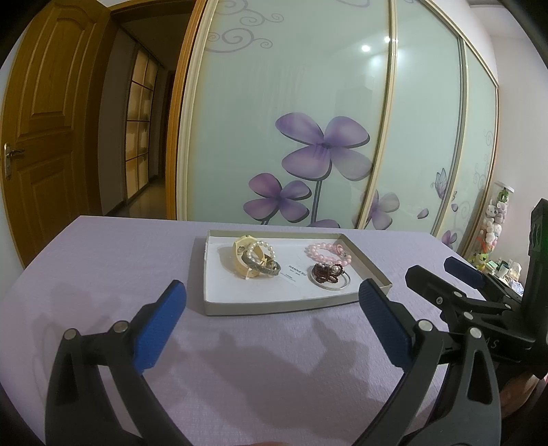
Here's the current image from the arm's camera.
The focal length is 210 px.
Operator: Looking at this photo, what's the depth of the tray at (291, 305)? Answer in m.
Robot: ~0.258 m
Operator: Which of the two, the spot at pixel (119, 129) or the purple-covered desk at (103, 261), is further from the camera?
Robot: The spot at pixel (119, 129)
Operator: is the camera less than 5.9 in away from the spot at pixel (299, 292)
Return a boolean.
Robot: False
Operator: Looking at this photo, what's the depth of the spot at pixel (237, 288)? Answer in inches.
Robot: ~11.6 in
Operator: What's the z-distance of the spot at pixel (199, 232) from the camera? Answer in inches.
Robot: ~16.8 in
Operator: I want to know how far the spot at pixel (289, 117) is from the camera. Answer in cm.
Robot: ~71.4 cm
